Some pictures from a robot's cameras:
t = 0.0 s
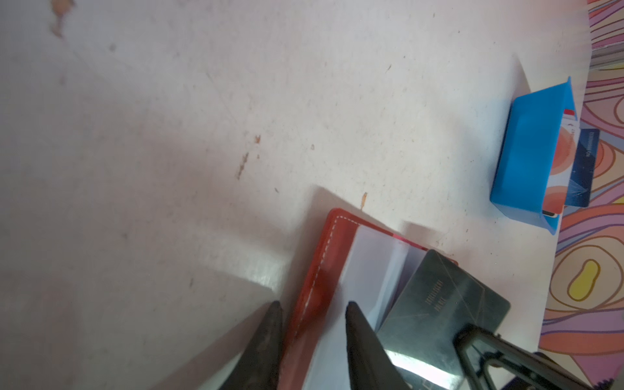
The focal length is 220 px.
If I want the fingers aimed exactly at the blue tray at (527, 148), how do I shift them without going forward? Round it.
21 cm to the right / 3 cm up.
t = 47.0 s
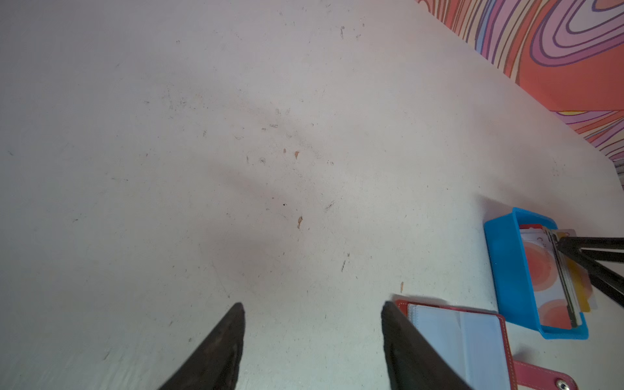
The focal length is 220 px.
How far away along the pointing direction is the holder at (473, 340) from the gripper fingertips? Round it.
7 cm.
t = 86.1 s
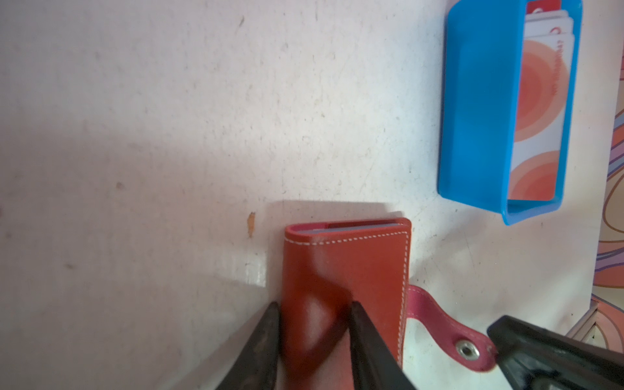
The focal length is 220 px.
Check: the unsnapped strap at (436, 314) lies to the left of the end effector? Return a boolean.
False
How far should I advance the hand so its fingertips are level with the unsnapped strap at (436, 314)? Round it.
2 cm.
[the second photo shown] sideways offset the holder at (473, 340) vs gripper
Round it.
16 cm to the right.
